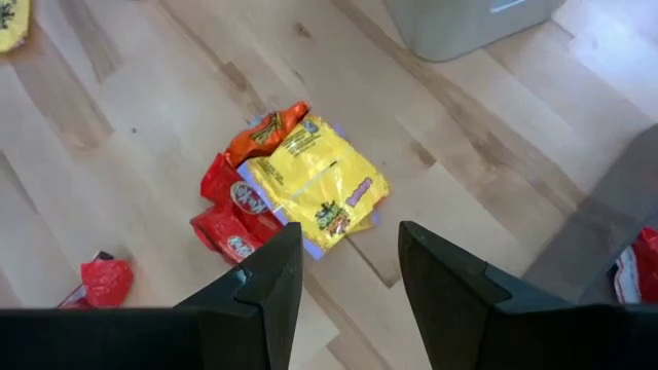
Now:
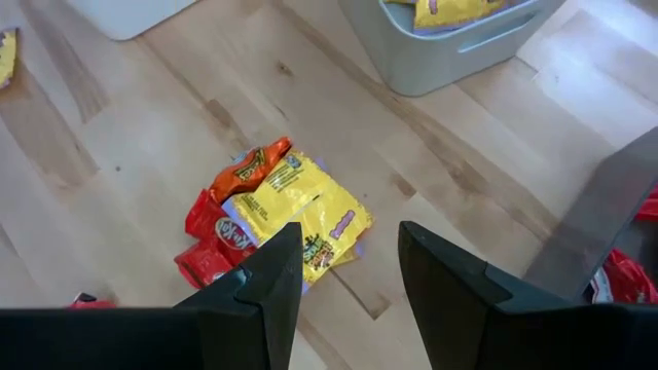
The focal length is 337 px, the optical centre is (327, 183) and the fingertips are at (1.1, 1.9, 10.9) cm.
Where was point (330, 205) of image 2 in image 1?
[347, 171]
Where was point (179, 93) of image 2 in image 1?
[195, 54]
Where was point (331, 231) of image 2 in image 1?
[347, 199]
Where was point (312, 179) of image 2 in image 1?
[329, 145]
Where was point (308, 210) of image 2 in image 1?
[325, 176]
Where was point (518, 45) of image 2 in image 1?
[554, 7]
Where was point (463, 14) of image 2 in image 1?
out of view
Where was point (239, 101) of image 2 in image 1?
[255, 64]
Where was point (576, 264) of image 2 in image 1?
[601, 240]
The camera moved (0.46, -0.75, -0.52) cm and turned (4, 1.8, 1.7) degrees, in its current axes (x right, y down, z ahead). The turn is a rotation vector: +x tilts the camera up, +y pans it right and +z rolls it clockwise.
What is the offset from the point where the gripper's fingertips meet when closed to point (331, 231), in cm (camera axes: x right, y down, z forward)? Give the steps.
In image 1: (347, 199)
Lens distortion: small
Corrected for the turn = (347, 199) rotated by (-4, -1.8, -1.7) degrees = (337, 222)
Disparity in y = 222 − 231 = -9 px, too small to triangulate
Depth by eye ≈ 23.3 cm
Right of the camera = (x − centre x) × depth / focal length = (331 − 327) × 23.3 / 337 = 0.3 cm
Down from the camera = (y − centre y) × depth / focal length = (231 − 183) × 23.3 / 337 = 3.3 cm
From the fingertips = (right, down, depth) − fingertips = (0.3, 3.3, 23.3) − (1.1, 1.9, 10.9) = (-0.8, 1.4, 12.4) cm
Would the fingertips close on that exact spot? no
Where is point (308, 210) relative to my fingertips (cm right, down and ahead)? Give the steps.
In image 1: (325, 176)
Lens distortion: small
Corrected for the turn = (325, 176) rotated by (-4, -1.8, -1.7) degrees = (315, 200)
Disparity in y = 200 − 210 = -10 px
Pixels from centre = 200 − 183 = 17 px
Depth = (focal length × move down − pixels from centre × move ahead) / disparity = (337 × (-0.75) − 17 × (-0.52)) / (-10) = (-252.75 − (-8.84)) / (-10) = -243.91 / (-10) = 24.4 cm
Right of the camera = (x − centre x) × depth / focal length = (308 − 327) × 24.4 / 337 = -1.4 cm
Down from the camera = (y − centre y) × depth / focal length = (210 − 183) × 24.4 / 337 = 2.0 cm
From the fingertips = (right, down, depth) − fingertips = (-1.4, 2.0, 24.4) − (1.1, 1.9, 10.9) = (-2.5, 0.1, 13.5) cm
Would the fingertips close on that exact spot? no
